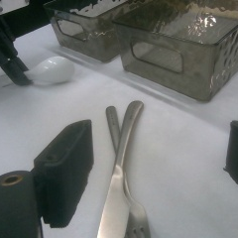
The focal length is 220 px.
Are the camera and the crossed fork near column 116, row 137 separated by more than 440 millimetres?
no
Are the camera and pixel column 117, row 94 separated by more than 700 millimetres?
no
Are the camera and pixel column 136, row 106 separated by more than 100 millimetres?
yes
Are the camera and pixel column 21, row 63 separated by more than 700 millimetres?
no
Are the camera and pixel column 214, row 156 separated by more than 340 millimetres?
no
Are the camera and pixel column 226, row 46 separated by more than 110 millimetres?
yes
